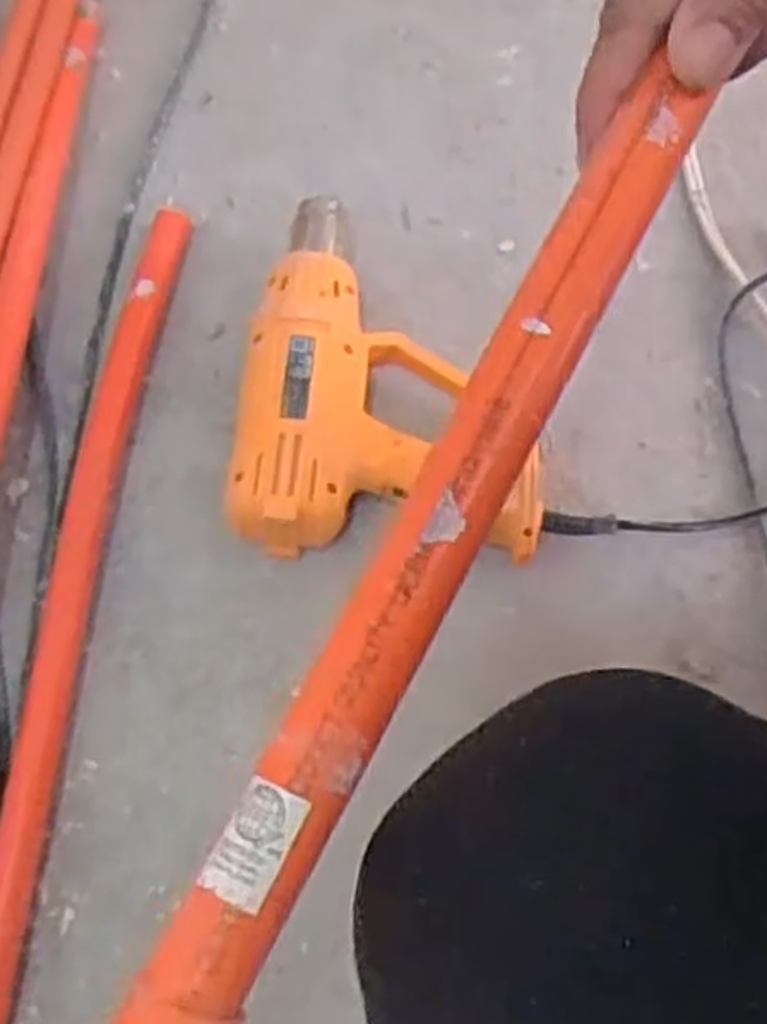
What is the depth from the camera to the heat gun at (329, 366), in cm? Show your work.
Edges: (326, 196), (326, 546)
Physical size across the line of sight: about 22.1 cm
Size in pixels = 546 - 196 = 350 px
Focal length: about 1080 px
Depth = focal length * physical size / size in pixels = 1080 * 22.1 / 350 = 68.2 cm
